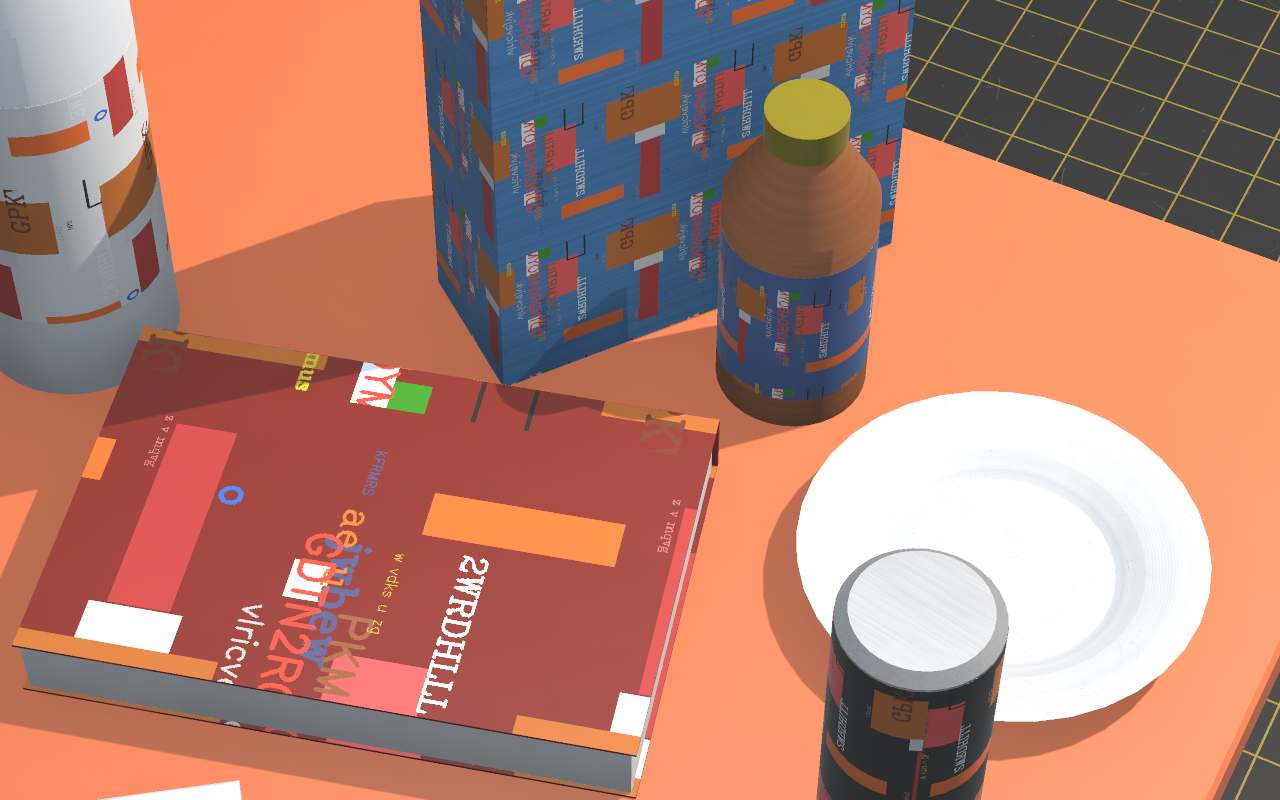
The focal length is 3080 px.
Looking at this photo, what's the depth of the book near (377, 560) (centimeters)? Reply in plain English.

Close to 107.4 centimetres.

Estimate depth: the bottle near (797, 261). Use centimeters. Reply in plain English.

I'd estimate 107.9 centimetres.

distance from camera to the plate near (1034, 527) (centimeters)? Reply in plain English.

Its depth is about 111.3 centimetres.

How far is pixel (564, 671) from me, looking through this camera (centimeters)? Reply in plain English.

Maybe 104.4 centimetres.

